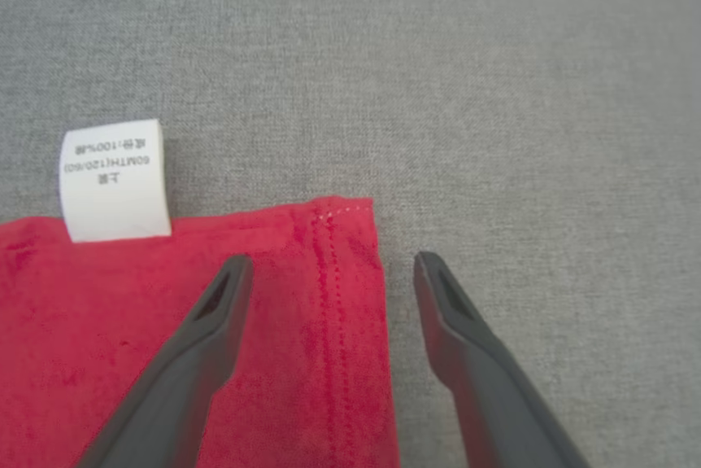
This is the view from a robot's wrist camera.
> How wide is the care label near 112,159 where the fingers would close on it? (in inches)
Around 1in
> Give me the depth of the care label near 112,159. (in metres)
Around 0.10m
